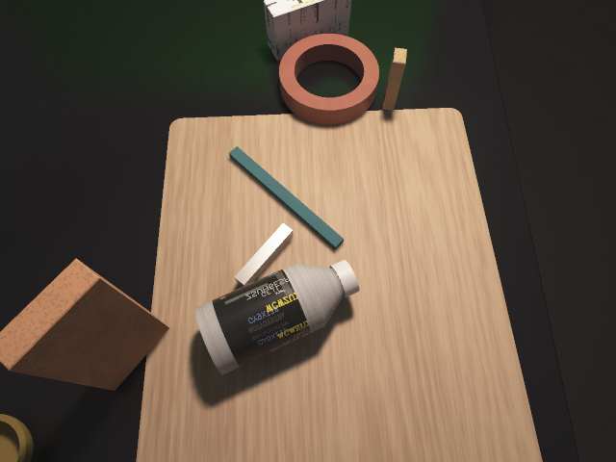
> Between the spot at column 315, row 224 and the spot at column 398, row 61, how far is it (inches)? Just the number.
7
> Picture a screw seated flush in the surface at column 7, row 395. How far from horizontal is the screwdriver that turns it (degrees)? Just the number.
90
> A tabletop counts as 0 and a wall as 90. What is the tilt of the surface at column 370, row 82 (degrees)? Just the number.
1
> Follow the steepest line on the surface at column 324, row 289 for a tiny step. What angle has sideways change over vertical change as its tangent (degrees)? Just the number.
54
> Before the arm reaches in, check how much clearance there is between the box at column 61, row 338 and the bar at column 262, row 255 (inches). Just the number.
3
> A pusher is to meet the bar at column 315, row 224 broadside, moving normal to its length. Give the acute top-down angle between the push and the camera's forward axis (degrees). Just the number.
44
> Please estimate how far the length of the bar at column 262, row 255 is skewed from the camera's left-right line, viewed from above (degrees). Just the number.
52
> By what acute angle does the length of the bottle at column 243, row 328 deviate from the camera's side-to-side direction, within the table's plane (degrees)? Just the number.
25
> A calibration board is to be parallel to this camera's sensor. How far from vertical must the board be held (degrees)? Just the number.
66
